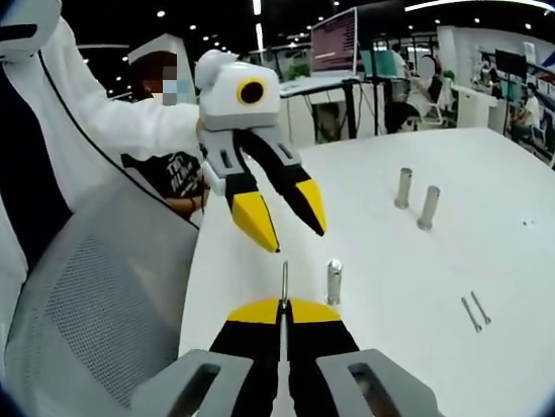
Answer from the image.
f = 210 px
depth from camera for the spot at pixel x=275, y=139
20.7 cm.
How much distance separates the camera from the spot at pixel x=260, y=189?
43.6 cm.
Estimate the real-world distance between the spot at pixel x=389, y=246 and the spot at pixel x=135, y=333.
33.4 cm.
Please determine whether the spot at pixel x=389, y=246 is closer to the camera than the spot at pixel x=393, y=303.
No.
In this photo, does the spot at pixel x=357, y=267 lie less than 10 cm from the point the shot was taken from?
No.
Distance of the spot at pixel x=135, y=333 from camera < 38 cm?
Yes.
If I'm looking through this camera, how far away is the spot at pixel x=153, y=246?
26.4 cm.
